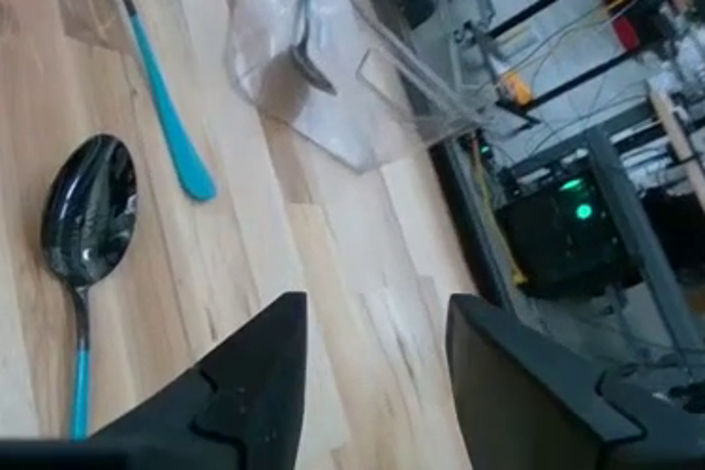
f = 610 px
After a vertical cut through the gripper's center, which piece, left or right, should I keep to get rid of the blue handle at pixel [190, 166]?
right

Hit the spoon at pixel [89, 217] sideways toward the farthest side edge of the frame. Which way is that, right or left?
right

